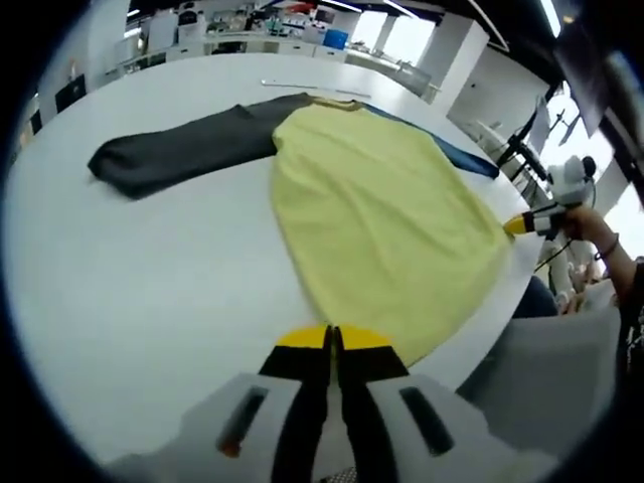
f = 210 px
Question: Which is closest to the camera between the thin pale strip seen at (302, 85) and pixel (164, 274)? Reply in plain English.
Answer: Of the two, the thin pale strip seen at (302, 85) and pixel (164, 274), the one nearest the camera is pixel (164, 274).

